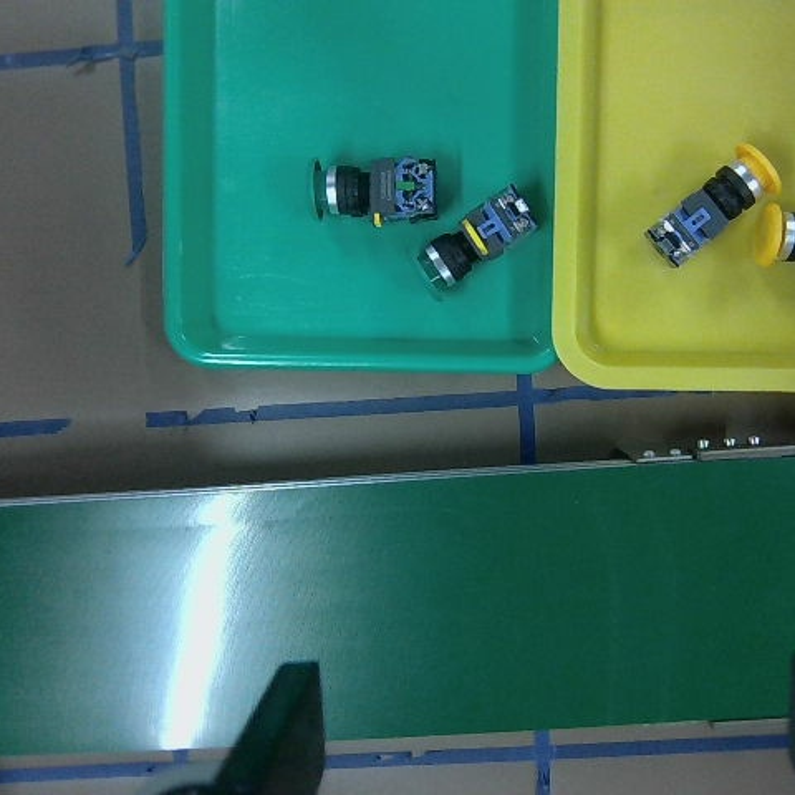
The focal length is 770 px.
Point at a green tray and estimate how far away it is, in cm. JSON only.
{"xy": [282, 83], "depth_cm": 48.9}
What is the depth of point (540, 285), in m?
0.491
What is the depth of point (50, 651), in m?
0.443
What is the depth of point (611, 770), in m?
0.512
